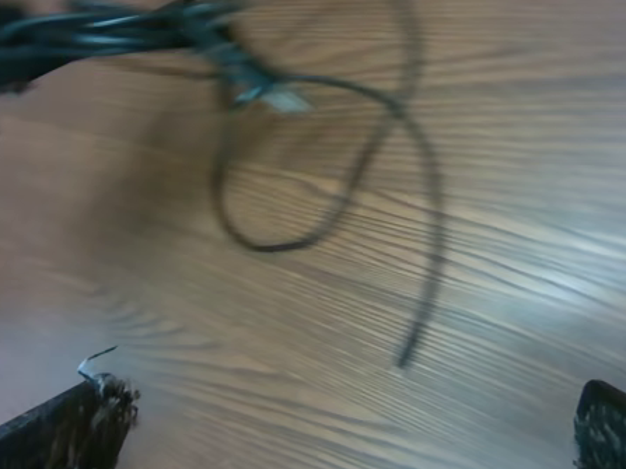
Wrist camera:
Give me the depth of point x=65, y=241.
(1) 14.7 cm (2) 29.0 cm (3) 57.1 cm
3

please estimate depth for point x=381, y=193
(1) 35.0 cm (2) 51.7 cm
1

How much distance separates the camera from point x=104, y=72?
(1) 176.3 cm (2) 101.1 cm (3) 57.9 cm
3

